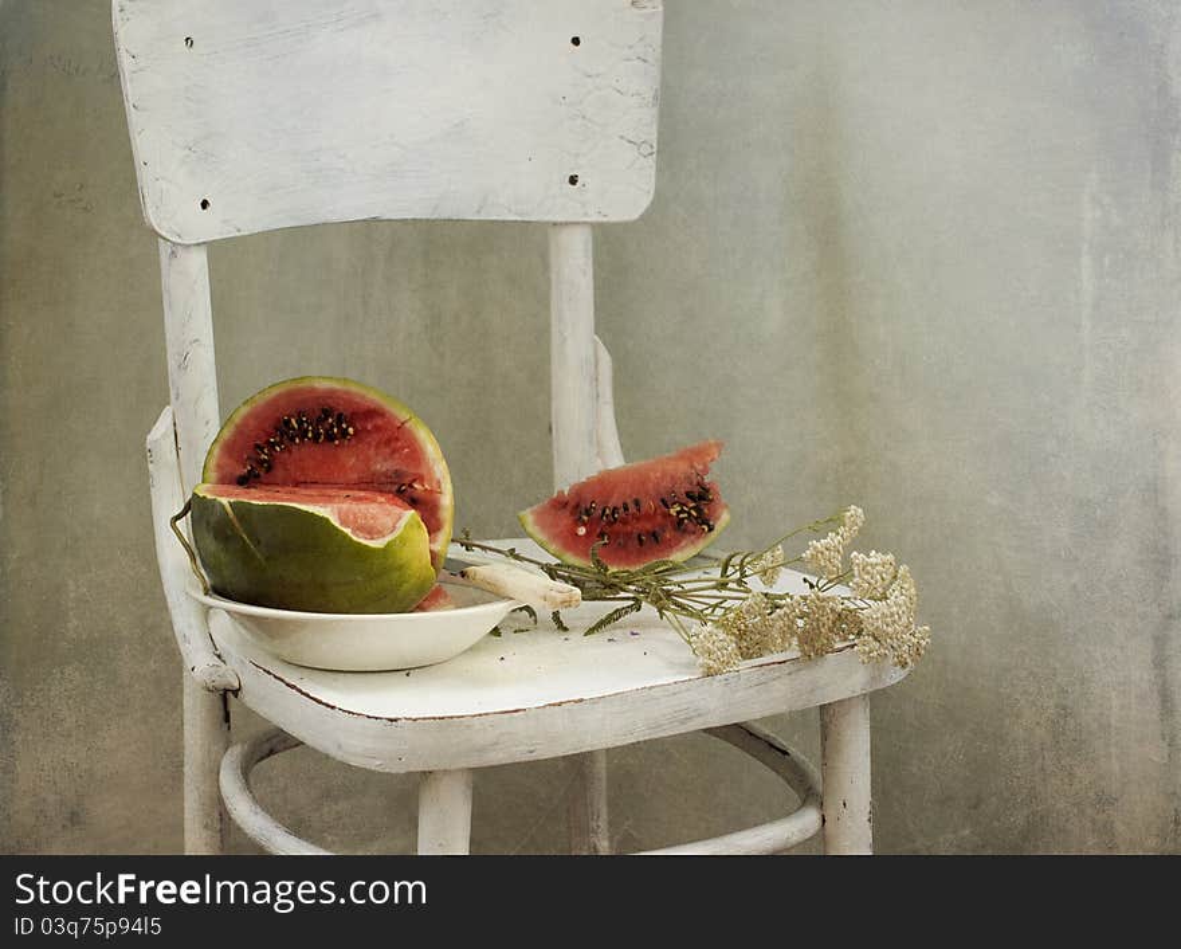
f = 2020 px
The actual distance between the halved watermelon located at 337,448 and the flower cluster located at 765,611 is close to thirty-one centimetres.
The depth of the flower cluster located at 765,611 is one hundred twenty-six centimetres.
The halved watermelon located at 337,448 appears at a camera distance of one hundred thirty-five centimetres.
The object referred to as the white ceramic bowl is roughly twenty centimetres long.
